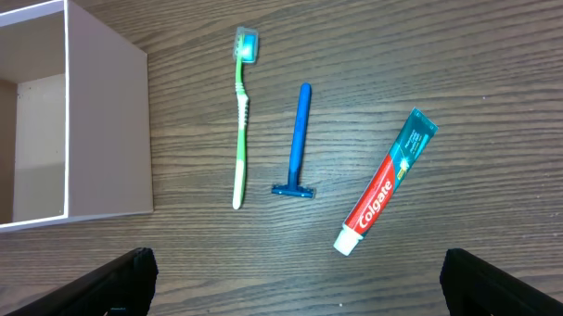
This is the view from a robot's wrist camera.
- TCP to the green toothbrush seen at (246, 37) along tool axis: 271 mm
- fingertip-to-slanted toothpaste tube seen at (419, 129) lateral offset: Right: 114 mm
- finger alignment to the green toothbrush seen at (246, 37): Left: 53 mm, up: 54 mm
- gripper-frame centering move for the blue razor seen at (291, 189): Left: 3 mm, down: 79 mm
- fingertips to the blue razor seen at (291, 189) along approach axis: 179 mm
